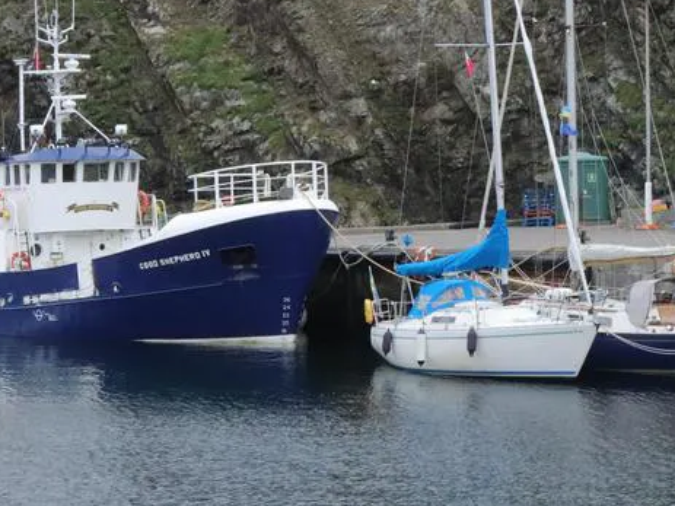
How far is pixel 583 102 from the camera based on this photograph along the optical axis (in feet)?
183

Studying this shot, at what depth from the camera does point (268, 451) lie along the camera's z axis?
28.4m

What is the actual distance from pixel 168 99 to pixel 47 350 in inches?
863

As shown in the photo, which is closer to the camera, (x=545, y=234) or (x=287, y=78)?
(x=545, y=234)

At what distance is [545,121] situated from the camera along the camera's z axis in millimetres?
31903

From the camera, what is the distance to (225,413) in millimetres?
32444

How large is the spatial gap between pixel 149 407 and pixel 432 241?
49.1 feet

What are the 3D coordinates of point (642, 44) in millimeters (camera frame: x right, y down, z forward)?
(12051, -8233, 56489)

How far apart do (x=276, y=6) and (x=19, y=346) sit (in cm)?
2255

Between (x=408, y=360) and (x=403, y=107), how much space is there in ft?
82.1

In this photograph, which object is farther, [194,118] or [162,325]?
[194,118]

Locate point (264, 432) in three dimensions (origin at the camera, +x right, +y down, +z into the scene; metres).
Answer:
(-1.46, 3.64, 30.28)

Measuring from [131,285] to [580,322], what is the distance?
15.8 metres

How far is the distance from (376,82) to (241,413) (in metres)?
29.6

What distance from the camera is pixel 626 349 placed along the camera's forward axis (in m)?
32.3

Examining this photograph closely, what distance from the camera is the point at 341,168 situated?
59.6 m

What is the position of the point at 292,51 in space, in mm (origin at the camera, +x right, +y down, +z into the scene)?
(-1918, -8555, 61831)

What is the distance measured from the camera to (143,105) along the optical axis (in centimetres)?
6382

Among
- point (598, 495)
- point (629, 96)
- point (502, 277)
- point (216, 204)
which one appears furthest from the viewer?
point (629, 96)

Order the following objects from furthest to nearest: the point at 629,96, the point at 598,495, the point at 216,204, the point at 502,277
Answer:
the point at 629,96, the point at 216,204, the point at 502,277, the point at 598,495

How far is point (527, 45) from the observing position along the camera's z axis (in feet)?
116

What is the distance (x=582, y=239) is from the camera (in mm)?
39423
